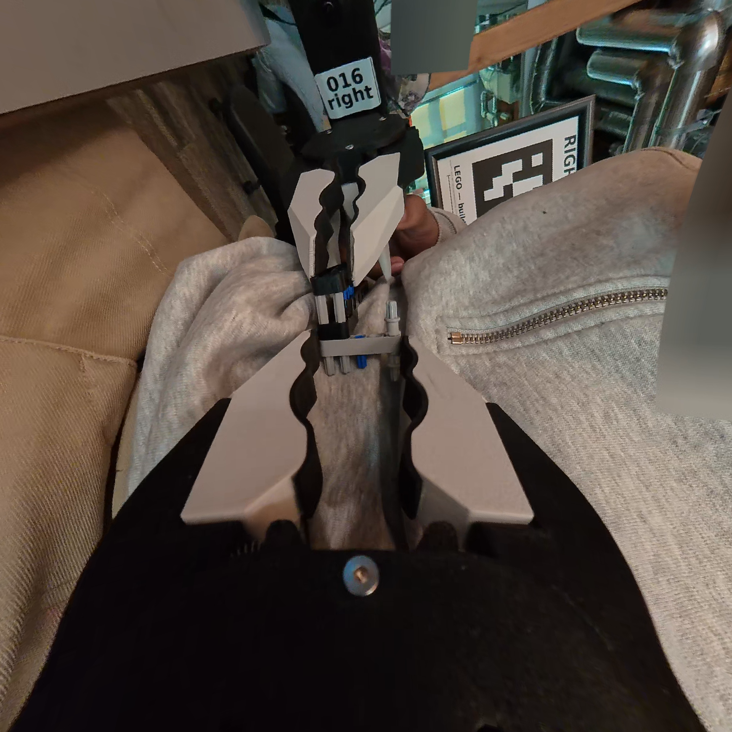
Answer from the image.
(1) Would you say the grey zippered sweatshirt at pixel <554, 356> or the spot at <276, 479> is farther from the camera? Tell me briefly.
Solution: Looks like the grey zippered sweatshirt at pixel <554, 356>.
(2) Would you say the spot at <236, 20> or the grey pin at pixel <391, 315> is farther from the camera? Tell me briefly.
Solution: Looks like the spot at <236, 20>.
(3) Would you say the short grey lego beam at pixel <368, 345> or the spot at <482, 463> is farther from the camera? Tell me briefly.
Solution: Looks like the short grey lego beam at pixel <368, 345>.
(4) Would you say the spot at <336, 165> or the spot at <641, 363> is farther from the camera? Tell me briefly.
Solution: Looks like the spot at <336, 165>.
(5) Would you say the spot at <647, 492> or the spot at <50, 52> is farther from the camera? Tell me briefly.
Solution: Looks like the spot at <50, 52>.
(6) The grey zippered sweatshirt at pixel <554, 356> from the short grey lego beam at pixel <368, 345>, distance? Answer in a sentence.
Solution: The distance is about 3.1 in.
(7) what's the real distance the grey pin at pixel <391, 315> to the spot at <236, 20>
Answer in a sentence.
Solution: I get 17.2 in.
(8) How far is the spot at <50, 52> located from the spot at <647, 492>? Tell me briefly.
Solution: About 10.8 in apart.
